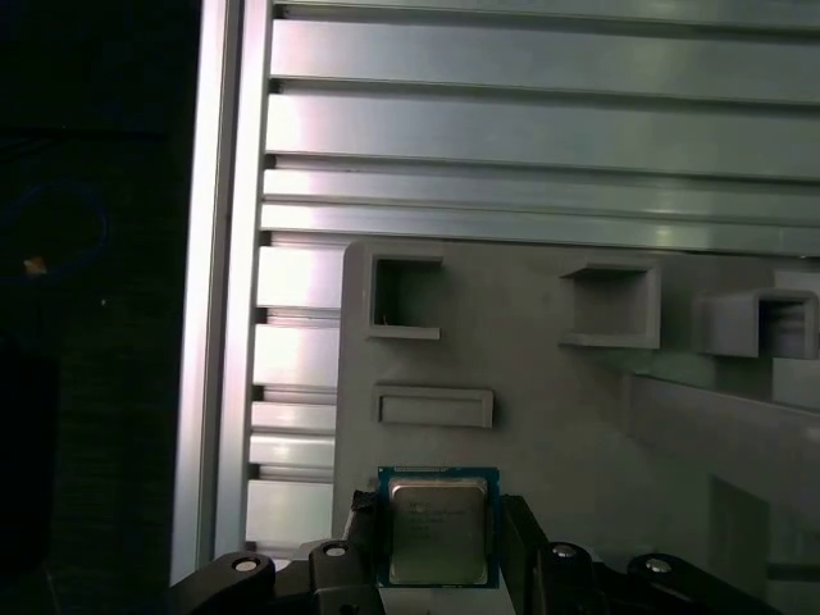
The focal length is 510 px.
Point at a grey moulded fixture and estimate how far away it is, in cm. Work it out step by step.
Location: (747, 327)
Edge pixels: (755, 356), (757, 288)
Apparent size = √((757 − 755)² + (356 − 288)²) = 68 px
True size ≈ 2.9 cm
Distance from the camera = focal length × true size / apparent size = 510 × 2.9 / 68 = 21.8 cm
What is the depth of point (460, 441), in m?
0.25
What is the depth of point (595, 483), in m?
0.25
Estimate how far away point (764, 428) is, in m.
0.15
